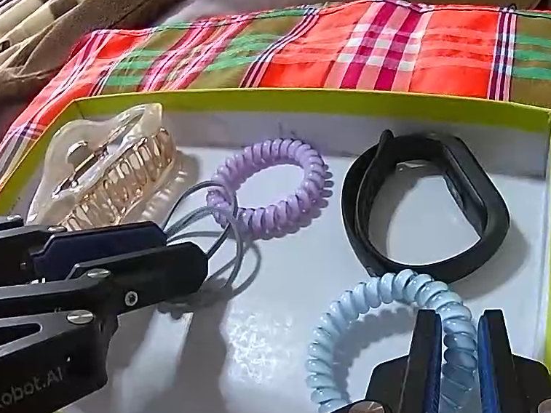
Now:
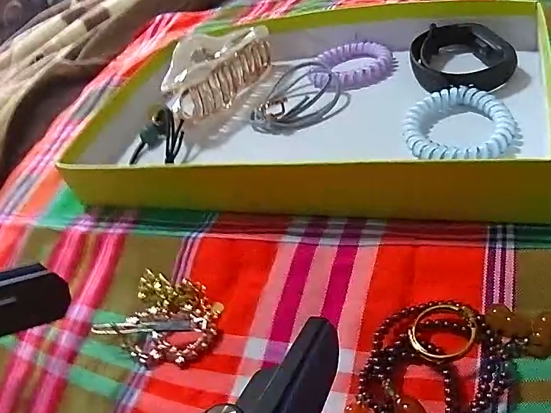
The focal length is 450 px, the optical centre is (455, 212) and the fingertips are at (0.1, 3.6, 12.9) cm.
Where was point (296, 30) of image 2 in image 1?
[205, 111]
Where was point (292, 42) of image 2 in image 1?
[201, 126]
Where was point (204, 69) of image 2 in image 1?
[68, 200]
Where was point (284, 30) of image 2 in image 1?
[190, 108]
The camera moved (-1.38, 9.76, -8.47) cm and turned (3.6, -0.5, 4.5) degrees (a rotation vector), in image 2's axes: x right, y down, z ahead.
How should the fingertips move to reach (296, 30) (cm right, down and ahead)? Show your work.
Match in image 1: (205, 111)
Lens distortion: too large to triangulate
Depth: about 27.6 cm
Right of the camera: about -10.9 cm
Down from the camera: about -12.5 cm
From the fingertips = (right, down, depth) - fingertips = (-10.9, -12.5, 27.6) - (0.1, 3.6, 12.9) = (-11.0, -16.1, 14.7) cm
Is that point where the fingertips would close? no
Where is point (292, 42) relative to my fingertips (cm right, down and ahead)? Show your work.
Match in image 1: (201, 126)
Lens distortion: too large to triangulate
Depth: about 28.2 cm
Right of the camera: about -11.4 cm
Down from the camera: about -11.8 cm
From the fingertips = (right, down, depth) - fingertips = (-11.4, -11.8, 28.2) - (0.1, 3.6, 12.9) = (-11.5, -15.4, 15.3) cm
Is that point where the fingertips would close? no
